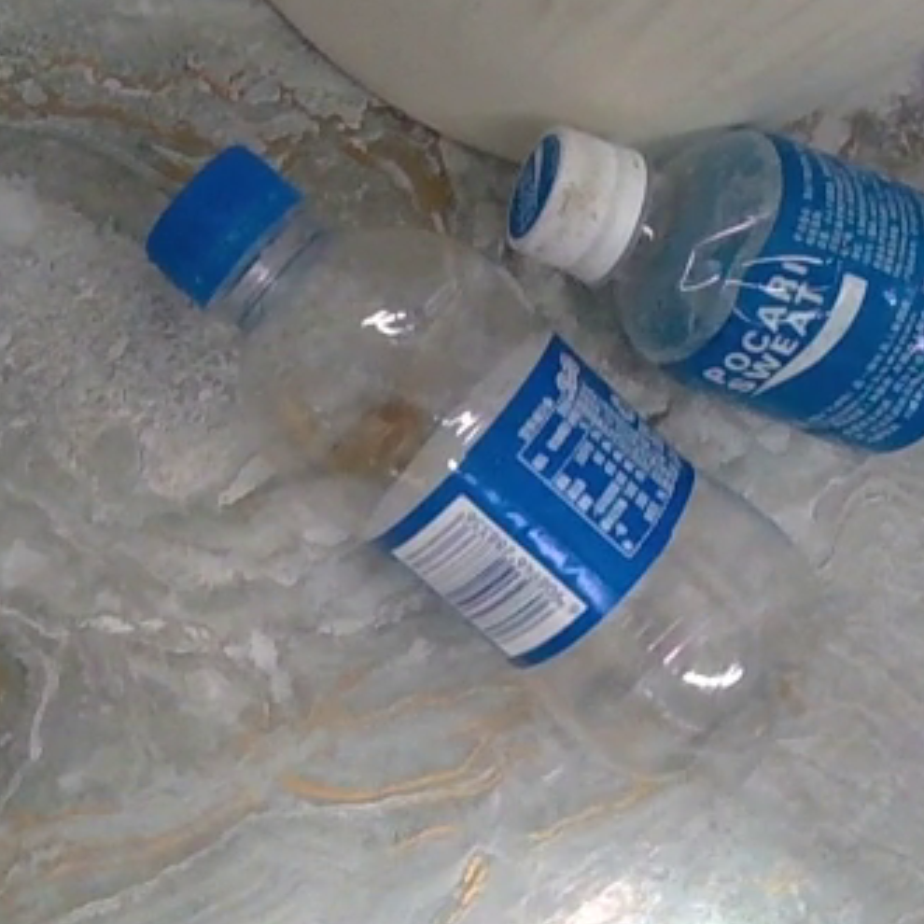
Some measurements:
**If a scanner swept across the photo starting from its left edge, which would it reach first, the blue cap at (233, 200) or the white cap at (583, 186)?**
the blue cap

**If a box is put right beside the blue cap at (233, 200) on its right-hand side in the picture, is it horizontally closer to the white cap at (583, 186) than the blue cap at (233, 200) is?**
yes

**Were the photo printed and hung upside down on a wall, which of the blue cap at (233, 200) or the blue-capped bottle at (651, 603) would be seen nearer the floor?**
the blue cap

